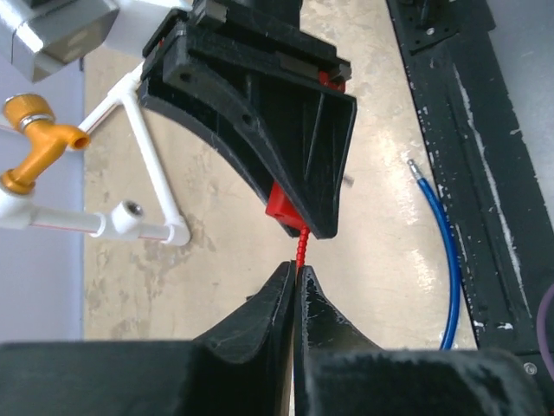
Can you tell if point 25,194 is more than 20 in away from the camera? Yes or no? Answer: no
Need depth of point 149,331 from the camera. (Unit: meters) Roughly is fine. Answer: ~0.68 m
